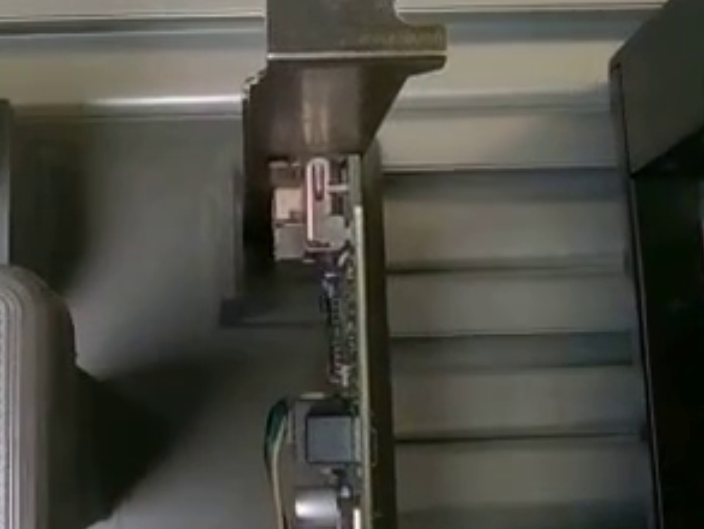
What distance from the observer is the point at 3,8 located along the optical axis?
228 millimetres

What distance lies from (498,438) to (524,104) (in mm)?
81

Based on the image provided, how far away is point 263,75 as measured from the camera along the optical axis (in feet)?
0.34

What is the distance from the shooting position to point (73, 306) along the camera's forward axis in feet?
0.69

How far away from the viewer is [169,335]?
0.694 feet

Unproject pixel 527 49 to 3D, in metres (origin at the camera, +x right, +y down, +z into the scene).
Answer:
(0.042, -0.052, 0.243)

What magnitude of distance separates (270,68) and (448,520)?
0.14 m

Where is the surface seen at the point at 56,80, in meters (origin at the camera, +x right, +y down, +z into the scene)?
(-0.072, -0.045, 0.225)

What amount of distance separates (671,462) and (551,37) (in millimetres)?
105

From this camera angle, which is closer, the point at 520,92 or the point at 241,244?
the point at 241,244

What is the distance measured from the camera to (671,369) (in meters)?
0.22

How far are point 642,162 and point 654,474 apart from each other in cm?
6.8

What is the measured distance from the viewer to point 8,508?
6.7 cm

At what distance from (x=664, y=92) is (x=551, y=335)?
0.06 meters

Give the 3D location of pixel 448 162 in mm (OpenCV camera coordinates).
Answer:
(22, -24, 234)

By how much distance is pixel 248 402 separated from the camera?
0.693ft

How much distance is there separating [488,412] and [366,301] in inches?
3.72

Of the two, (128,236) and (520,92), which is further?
(520,92)

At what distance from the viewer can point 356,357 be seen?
0.14 meters

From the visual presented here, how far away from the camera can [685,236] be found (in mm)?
220
